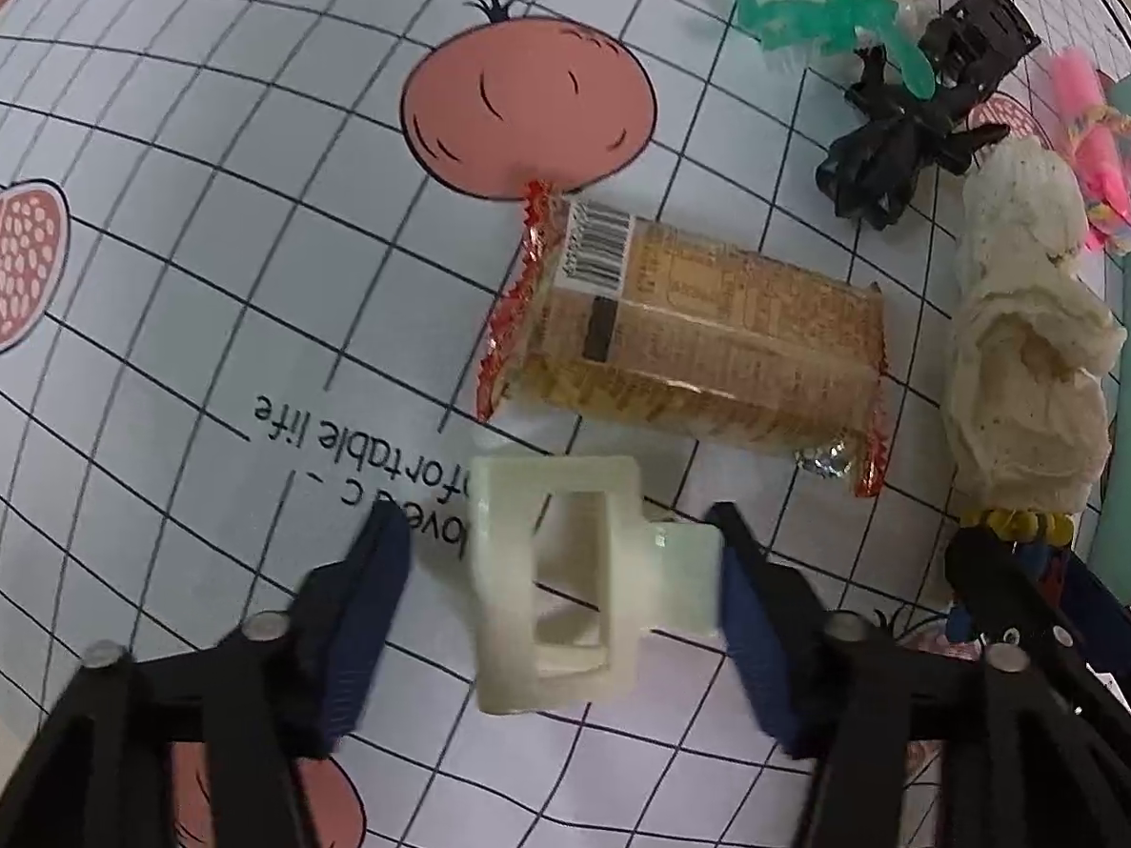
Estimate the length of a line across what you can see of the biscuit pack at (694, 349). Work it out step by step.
True span ≈ 4.3 cm
Edge pixels: (678, 433), (716, 241)
Apparent span = √((716 - 678)² + (433 - 241)²) = 196 px
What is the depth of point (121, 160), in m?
0.14
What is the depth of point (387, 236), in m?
0.14
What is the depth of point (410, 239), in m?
0.14
